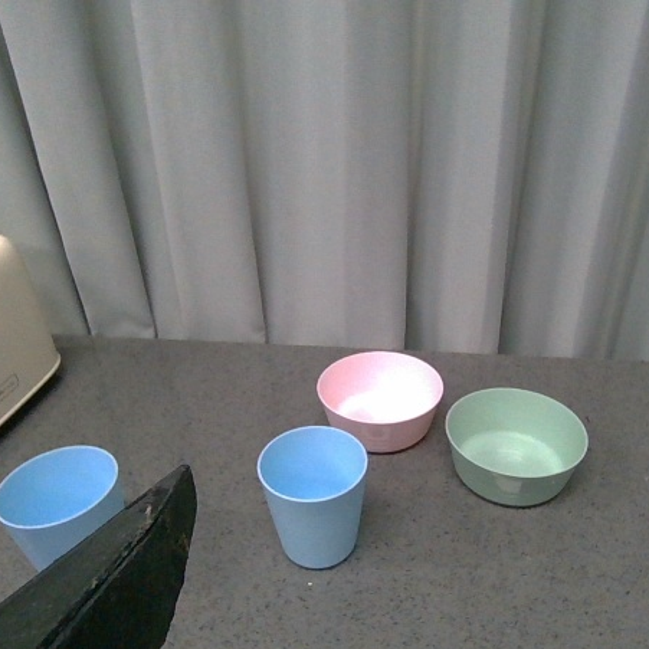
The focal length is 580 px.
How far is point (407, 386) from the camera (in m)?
0.596
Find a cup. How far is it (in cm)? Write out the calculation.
Pixel: (311, 468)
Opposite edges: (312, 426), (312, 567)
Size in pixels = 567 - 426 = 141 px
Actual size ~ 10.2 cm
Distance = focal length * actual size / size in pixels = 580 * 10.2 / 141 = 42.0 cm
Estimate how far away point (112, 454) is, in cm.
53.8
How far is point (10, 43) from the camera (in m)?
0.526
